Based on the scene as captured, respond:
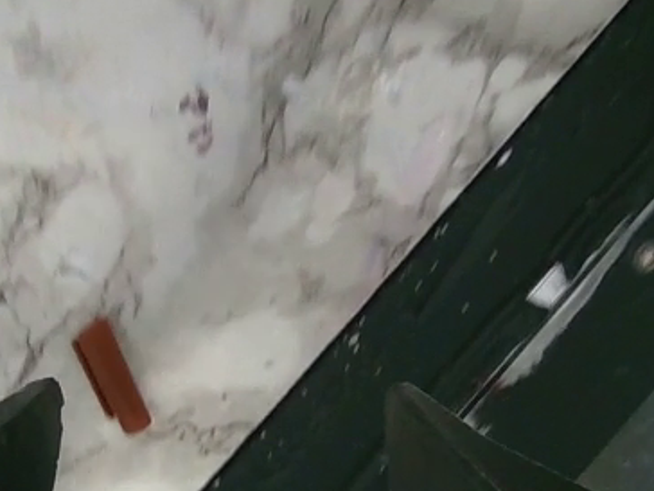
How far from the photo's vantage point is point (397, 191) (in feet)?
0.858

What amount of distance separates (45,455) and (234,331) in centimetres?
12.3

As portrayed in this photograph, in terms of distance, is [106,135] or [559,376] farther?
[559,376]

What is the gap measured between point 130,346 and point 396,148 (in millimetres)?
117

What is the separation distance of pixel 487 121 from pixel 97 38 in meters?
0.140

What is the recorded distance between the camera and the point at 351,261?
25.9 centimetres

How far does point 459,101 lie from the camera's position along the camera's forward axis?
0.867ft

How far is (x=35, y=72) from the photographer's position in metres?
0.218

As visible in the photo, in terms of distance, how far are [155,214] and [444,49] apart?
11.7cm

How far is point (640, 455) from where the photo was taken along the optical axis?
30.8 cm

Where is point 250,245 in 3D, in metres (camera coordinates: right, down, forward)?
(-0.027, 0.000, 0.247)

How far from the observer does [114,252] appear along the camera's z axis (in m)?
0.233

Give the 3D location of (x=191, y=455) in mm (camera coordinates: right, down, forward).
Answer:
(-50, 77, 250)

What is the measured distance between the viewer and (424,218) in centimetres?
26.6

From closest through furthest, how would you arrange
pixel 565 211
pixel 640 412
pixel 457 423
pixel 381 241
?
1. pixel 457 423
2. pixel 381 241
3. pixel 565 211
4. pixel 640 412

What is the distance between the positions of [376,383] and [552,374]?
74 millimetres

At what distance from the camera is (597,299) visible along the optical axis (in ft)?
0.953

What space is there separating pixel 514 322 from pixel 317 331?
0.266 feet

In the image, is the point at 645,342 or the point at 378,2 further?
the point at 645,342

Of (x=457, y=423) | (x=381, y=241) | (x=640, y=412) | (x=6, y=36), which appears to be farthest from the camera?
(x=640, y=412)

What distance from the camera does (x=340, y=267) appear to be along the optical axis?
0.848ft

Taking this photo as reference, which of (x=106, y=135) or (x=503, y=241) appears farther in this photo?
(x=503, y=241)

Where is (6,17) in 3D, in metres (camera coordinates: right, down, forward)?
(-0.099, -0.070, 0.214)
